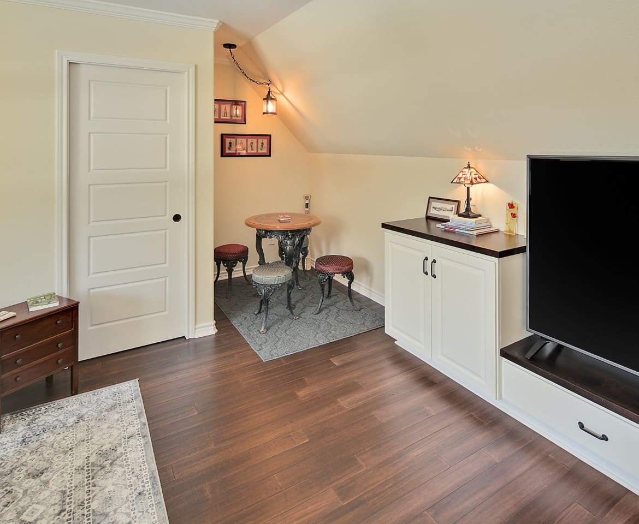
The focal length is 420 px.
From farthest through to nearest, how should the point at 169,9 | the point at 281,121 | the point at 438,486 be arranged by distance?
the point at 281,121 → the point at 169,9 → the point at 438,486

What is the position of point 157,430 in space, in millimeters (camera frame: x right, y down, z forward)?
(-874, 907, 2256)

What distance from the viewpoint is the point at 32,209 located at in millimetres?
2668

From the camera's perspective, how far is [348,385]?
269 cm

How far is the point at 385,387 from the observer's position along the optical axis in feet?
8.71

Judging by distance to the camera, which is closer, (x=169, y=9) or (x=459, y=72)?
(x=459, y=72)

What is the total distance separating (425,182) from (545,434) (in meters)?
2.08

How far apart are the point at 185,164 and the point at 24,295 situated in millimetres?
1378

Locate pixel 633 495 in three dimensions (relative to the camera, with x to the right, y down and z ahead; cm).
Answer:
(135, 101, 180)

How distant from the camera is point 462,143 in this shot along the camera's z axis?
9.65ft

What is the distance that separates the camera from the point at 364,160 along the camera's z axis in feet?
13.9

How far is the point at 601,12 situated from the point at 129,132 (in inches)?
107

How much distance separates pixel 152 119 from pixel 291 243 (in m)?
1.56

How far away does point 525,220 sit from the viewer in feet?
8.85

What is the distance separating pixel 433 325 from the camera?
2.83 m

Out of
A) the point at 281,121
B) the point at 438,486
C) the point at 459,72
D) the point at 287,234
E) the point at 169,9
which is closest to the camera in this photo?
the point at 438,486

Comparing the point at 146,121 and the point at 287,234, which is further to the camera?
the point at 287,234

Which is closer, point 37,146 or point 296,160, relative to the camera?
point 37,146

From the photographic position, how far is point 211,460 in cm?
203

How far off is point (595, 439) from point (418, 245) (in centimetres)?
145

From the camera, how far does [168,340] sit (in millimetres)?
3316

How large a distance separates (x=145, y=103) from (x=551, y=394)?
3.08 metres

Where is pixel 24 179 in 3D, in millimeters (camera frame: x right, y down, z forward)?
(-1847, -514, 2623)
